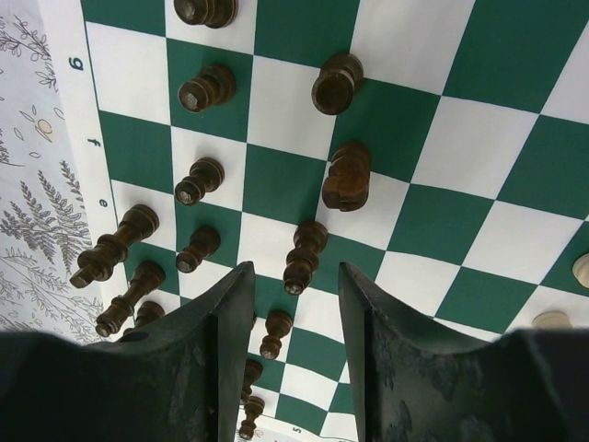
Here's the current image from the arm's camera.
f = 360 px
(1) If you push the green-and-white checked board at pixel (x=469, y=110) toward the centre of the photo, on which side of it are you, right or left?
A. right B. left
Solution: A. right
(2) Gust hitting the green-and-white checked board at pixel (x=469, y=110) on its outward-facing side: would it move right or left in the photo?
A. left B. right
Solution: A. left
